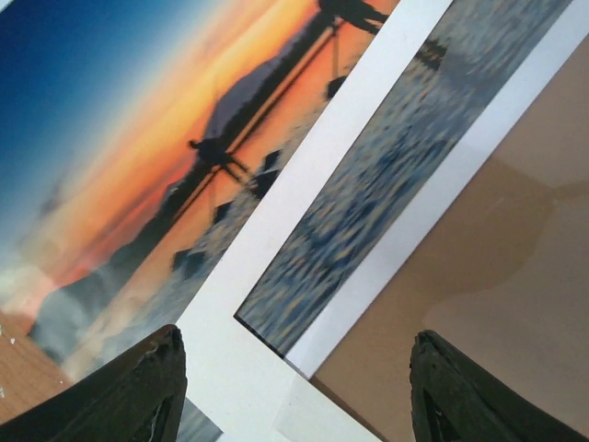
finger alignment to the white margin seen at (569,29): right 134 mm and up 74 mm
